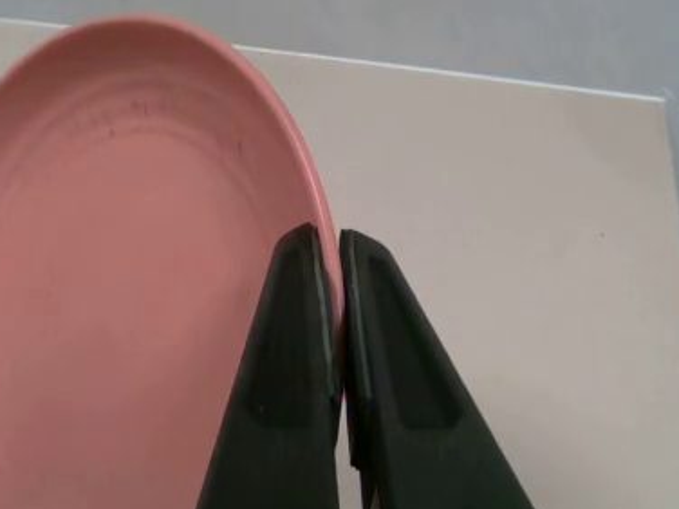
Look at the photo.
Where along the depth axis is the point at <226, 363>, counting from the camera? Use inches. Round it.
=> around 6 inches
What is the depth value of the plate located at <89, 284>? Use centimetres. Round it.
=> around 17 centimetres
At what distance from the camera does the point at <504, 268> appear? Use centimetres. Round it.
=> around 47 centimetres
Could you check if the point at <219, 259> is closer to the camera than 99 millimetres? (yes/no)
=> no
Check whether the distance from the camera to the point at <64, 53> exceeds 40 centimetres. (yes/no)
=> no
